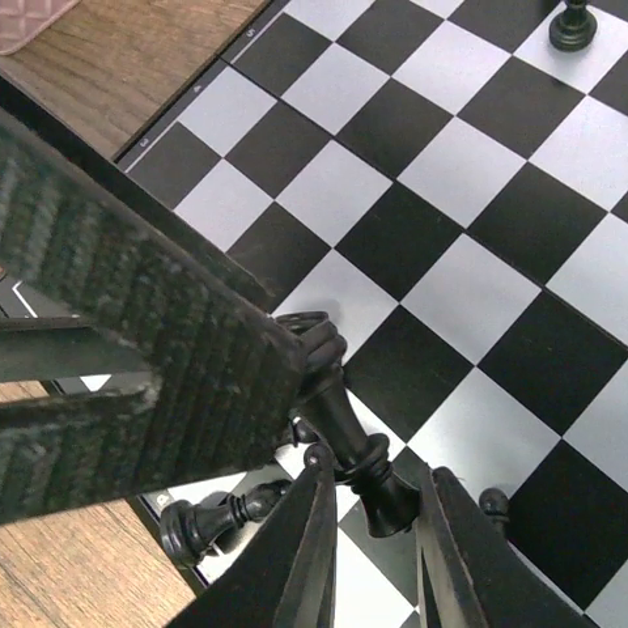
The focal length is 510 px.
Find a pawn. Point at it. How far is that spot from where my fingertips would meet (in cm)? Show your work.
Where the fingertips would meet: at (376, 498), depth ≈ 9.5 cm
Pawn: at (572, 26), depth ≈ 17.2 cm
Forward = object depth − fingertip depth = 17.2 − 9.5 = 7.7 cm
Right of the fingertips ≈ 6.8 cm
Down from the fingertips ≈ -13.2 cm
Straight-line distance = √(forward² + right² + down²) = √(7.7² + 6.8² + (-13.2)²) = 16.7 cm
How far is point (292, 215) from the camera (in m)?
0.185
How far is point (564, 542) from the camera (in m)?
0.138
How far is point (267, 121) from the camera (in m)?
0.200
